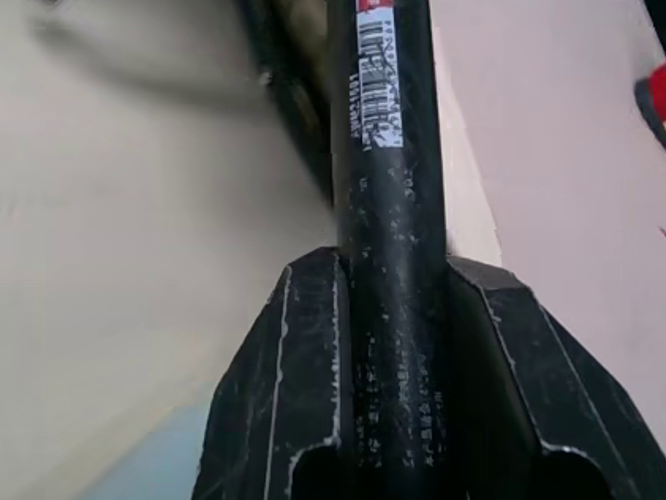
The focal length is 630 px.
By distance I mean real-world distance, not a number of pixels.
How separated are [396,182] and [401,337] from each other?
0.92 inches

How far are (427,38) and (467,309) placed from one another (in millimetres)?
49

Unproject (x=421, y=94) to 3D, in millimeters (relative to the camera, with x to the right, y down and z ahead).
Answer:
(14, -25, 100)

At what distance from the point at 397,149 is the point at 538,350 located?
0.04 meters

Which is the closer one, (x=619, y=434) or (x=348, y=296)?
(x=619, y=434)

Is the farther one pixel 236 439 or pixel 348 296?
pixel 348 296

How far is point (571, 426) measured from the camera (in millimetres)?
62

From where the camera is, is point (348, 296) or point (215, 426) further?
point (348, 296)

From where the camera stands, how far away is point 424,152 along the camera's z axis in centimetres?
9.7

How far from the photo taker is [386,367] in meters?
0.08

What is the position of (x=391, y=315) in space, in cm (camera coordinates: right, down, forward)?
(0.8, 0.9, 8.5)

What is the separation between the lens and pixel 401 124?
9.7 cm

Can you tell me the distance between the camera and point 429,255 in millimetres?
90

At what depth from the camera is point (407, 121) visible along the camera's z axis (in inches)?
3.82

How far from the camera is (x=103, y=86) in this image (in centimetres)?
19.6

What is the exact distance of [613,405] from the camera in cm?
6.4

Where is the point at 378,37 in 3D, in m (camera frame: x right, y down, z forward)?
(0.008, -0.035, 0.100)

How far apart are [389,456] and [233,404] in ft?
0.08

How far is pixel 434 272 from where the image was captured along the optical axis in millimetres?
88
